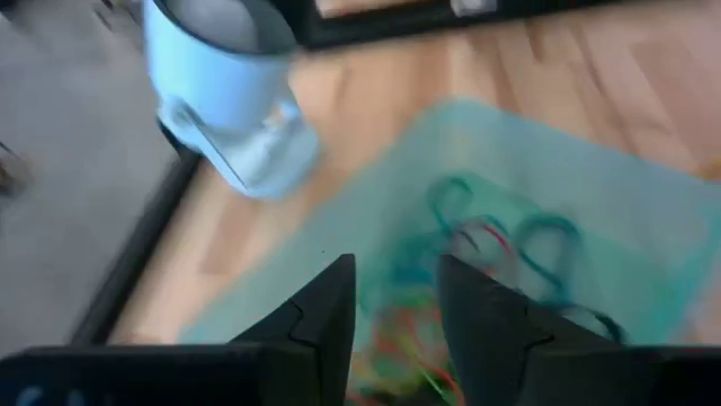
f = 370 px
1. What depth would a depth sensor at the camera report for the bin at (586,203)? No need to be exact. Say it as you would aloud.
Twenty-five centimetres
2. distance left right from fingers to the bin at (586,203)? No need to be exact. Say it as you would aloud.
Fifteen centimetres to the right
